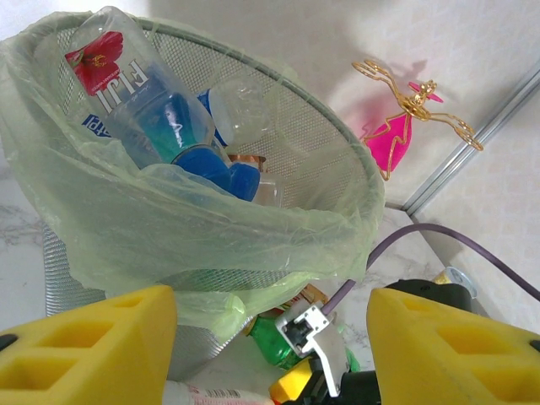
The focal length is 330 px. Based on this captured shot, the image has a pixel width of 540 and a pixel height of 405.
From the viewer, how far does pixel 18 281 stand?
0.358 m

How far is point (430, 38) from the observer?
61.7 centimetres

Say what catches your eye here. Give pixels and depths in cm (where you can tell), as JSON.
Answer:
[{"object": "pale green liner", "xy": [169, 228], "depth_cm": 14.0}, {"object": "green bottle", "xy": [283, 342]}]

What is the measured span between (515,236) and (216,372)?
2.399 feet

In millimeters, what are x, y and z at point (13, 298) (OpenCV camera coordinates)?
(-269, 102, 345)

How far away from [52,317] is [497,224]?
92.6 cm

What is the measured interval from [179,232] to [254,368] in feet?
1.080

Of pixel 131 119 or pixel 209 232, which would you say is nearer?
pixel 209 232

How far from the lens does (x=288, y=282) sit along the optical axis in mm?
223

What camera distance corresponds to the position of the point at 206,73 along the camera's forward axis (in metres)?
0.348

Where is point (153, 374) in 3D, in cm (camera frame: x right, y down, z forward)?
(-2.8, 4.2, 7.9)

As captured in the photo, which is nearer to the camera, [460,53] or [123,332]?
[123,332]

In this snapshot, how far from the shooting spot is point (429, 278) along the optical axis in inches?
29.17

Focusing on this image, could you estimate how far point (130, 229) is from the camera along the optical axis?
0.465ft

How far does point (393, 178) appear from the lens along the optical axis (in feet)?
2.880

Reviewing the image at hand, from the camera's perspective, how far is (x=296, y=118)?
13.92 inches

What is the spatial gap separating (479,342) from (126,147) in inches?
7.84

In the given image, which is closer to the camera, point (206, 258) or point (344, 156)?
point (206, 258)
